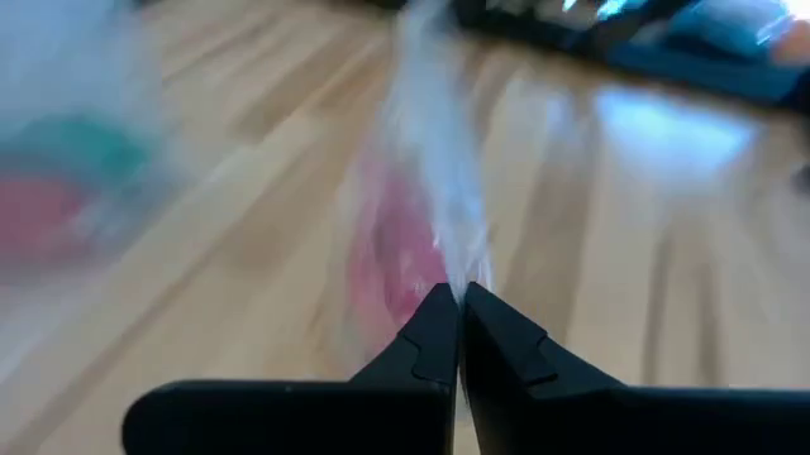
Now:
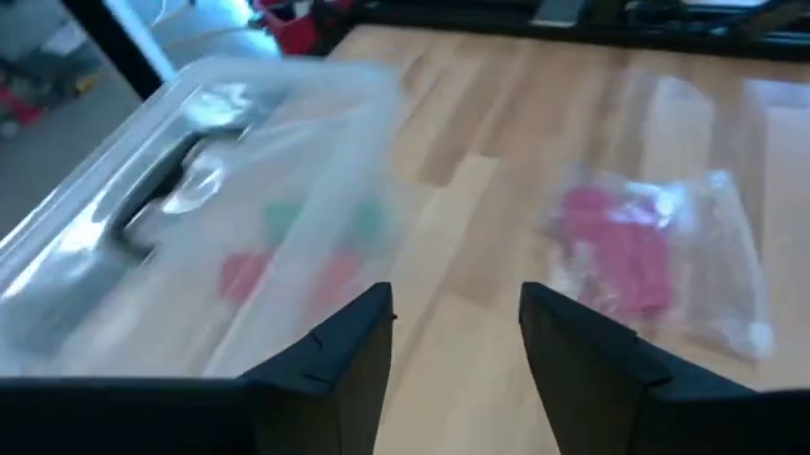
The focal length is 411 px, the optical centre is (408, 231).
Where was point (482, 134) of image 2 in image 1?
[317, 100]
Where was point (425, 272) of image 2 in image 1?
[195, 235]
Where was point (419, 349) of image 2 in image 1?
[150, 329]
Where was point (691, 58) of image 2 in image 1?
[541, 69]
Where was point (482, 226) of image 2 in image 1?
[285, 191]
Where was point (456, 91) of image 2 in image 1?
[301, 56]
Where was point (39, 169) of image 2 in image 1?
out of view
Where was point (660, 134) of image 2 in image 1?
[500, 127]
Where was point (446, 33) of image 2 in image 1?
[309, 4]
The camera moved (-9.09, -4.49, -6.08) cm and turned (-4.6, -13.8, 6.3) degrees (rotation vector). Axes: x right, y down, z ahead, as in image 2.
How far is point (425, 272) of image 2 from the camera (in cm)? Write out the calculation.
In image 1: (195, 235)
Lens distortion: small
Without the rotation = (195, 235) rotated by (4.6, 13.8, -6.3) degrees = (308, 219)
Disparity in x = 308 - 425 = -117 px
Pixels from centre = 308 - 408 = -100 px
Depth = (focal length * move right - pixels from centre * move ahead) / disparity = (411 * (-9.09) - (-100) * (-6.08)) / (-117) = (-3735.99 - 608) / (-117) = -4343.99 / (-117) = 37.1 cm
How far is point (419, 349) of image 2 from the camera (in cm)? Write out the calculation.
In image 1: (150, 329)
Lens distortion: small
Without the rotation = (150, 329) rotated by (4.6, 13.8, -6.3) degrees = (283, 306)
Disparity in x = 283 - 419 = -136 px
Pixels from centre = 283 - 408 = -125 px
Depth = (focal length * move right - pixels from centre * move ahead) / disparity = (411 * (-9.09) - (-125) * (-6.08)) / (-136) = (-3735.99 - 760) / (-136) = -4495.99 / (-136) = 33.1 cm
